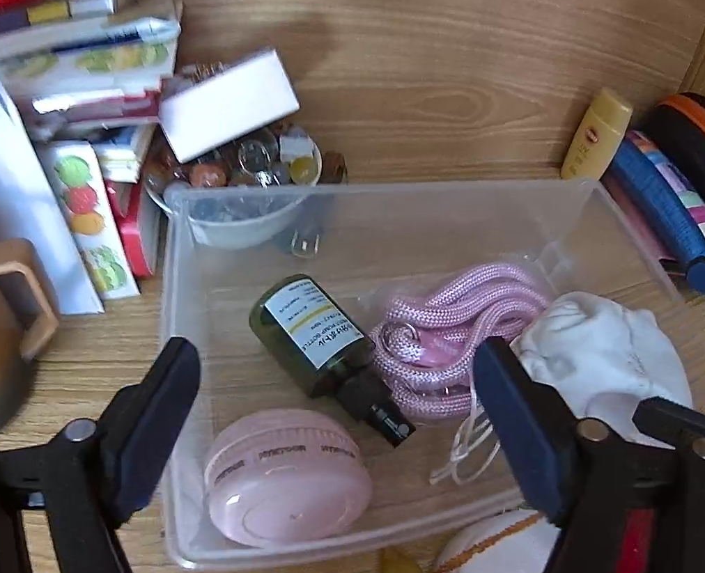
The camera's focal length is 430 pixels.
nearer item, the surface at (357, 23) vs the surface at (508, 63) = The surface at (357, 23).
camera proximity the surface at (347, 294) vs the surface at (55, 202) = The surface at (55, 202).
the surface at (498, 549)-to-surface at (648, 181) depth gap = 0.154 m.
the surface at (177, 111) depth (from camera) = 0.192 m.
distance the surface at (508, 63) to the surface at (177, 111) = 0.254 m.
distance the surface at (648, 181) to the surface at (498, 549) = 0.322 m.
